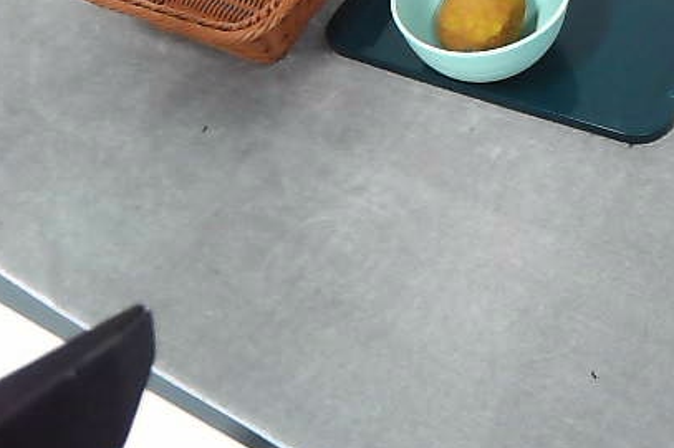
finger-to-golden oval fruit gap: 15.4 inches
finger-to-bowl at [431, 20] gap: 16.5 inches
range to the dark plate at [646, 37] from gripper tips: 17.0 inches
